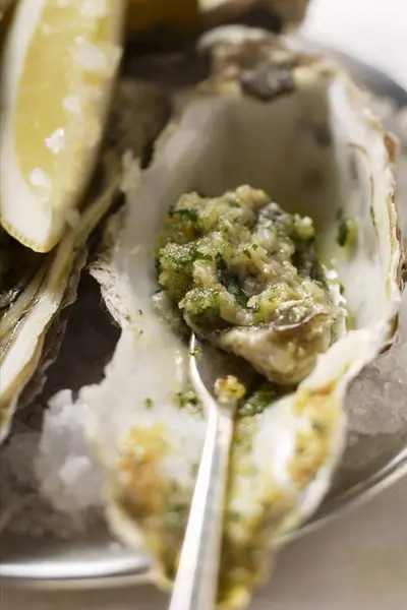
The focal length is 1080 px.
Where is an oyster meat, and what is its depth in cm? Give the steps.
Position in the image: (247, 280)
Opposite edges: (180, 198), (314, 363)
Size in the image = sqrt((314 - 180)^2 + (363 - 198)^2) = 213 px
Physical size ≈ 3.8 cm
Depth = focal length * physical size / size in the image = 1080 * 3.8 / 213 = 19.3 cm
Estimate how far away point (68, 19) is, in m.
0.224
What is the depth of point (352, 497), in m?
0.173
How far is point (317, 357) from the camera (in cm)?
17.9
